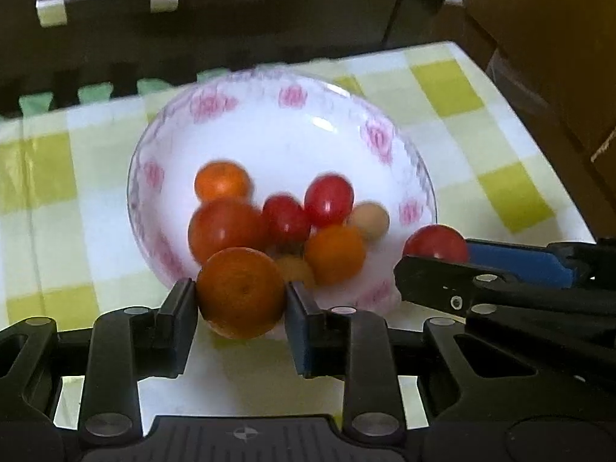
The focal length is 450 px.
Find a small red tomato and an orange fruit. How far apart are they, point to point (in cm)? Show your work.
Small red tomato: pixel (328, 201), depth ≈ 25.8 cm
Orange fruit: pixel (240, 289), depth ≈ 14.2 cm
Gap across the image ≈ 5.5 cm
Depth gap = 25.8 - 14.2 = 11.6 cm
Total distance = sqrt(gap across the image^2 + depth gap^2) = sqrt(5.5^2 + 11.6^2) = 12.8 cm
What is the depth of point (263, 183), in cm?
28.9
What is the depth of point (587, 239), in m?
0.298
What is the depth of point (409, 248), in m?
0.176
